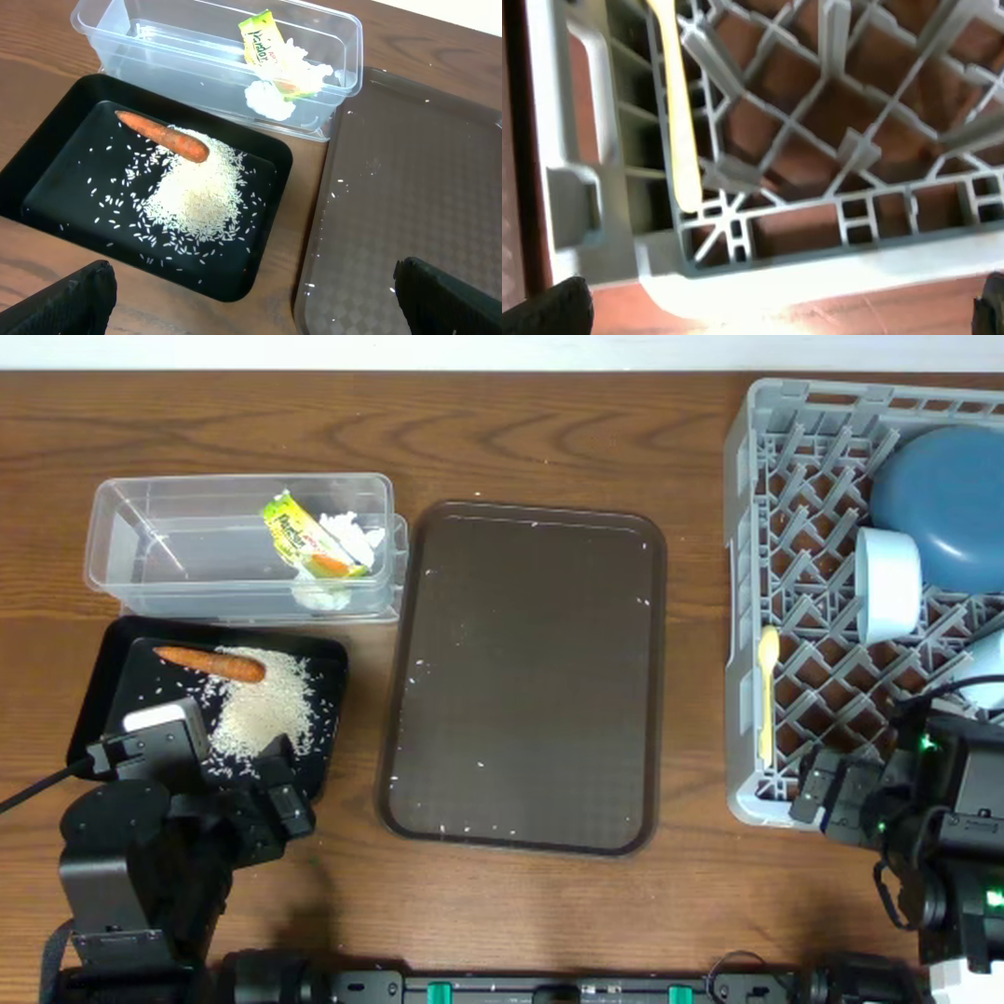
Work out how much the end effector should move sideways and vertically to point at the spoon at pixel [670, 70]. Answer in centimeters.
5.8 centimetres left, 3.0 centimetres up.
Robot, how far forward along the approach axis is the rack at pixel [879, 208] from your fingertips in centimeters?
11.5 centimetres.
How much approach distance remains between the fingertips and the spoon at pixel [670, 70] in centimeters?
13.9 centimetres.
Tell me the sideways distance I'd have to cover to line up with the rack at pixel [879, 208]. Answer in centimeters.
5.5 centimetres right.
